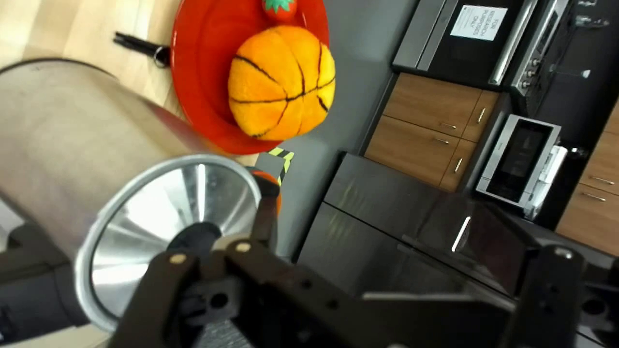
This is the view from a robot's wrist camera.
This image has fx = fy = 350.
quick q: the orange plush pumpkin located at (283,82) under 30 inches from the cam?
yes
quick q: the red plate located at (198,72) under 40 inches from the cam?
yes
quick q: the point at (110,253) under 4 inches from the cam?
no
